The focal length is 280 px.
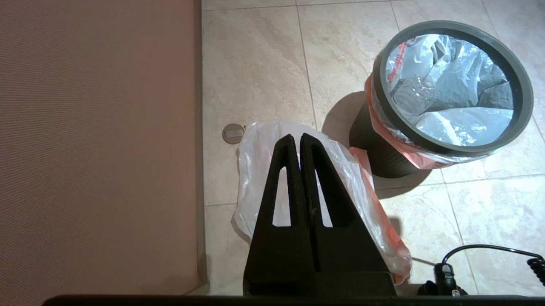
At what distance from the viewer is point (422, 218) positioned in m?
0.68

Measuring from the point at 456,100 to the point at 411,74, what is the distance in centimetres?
10.6

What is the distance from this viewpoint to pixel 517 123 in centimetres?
44.1

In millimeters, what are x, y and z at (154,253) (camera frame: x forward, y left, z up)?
(397, 168, -140)

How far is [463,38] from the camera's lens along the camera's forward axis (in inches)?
20.04

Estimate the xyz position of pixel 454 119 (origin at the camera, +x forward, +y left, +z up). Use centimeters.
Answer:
(47.3, -31.4, 6.3)

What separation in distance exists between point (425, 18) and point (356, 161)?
2.285 feet

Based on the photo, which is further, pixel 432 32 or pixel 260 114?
pixel 260 114

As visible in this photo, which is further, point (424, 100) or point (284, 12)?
point (284, 12)

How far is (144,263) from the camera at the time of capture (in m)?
0.37

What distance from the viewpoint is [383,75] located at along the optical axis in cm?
45.5

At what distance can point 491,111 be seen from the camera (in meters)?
0.48

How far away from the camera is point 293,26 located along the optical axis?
2.951 ft

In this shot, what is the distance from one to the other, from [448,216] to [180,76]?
71.1 cm

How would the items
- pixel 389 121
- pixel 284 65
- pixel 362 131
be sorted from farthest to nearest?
1. pixel 284 65
2. pixel 362 131
3. pixel 389 121

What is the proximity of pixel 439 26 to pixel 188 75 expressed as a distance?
0.53 meters

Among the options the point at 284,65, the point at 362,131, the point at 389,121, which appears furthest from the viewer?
the point at 284,65

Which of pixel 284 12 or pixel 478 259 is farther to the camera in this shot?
pixel 284 12

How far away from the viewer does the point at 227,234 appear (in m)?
0.64

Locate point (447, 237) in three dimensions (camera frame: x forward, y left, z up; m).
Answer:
(0.663, -0.423, -0.196)

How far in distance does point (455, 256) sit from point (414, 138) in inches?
16.00

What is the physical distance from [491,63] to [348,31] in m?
0.49

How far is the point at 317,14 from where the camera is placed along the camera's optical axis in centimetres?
92.3
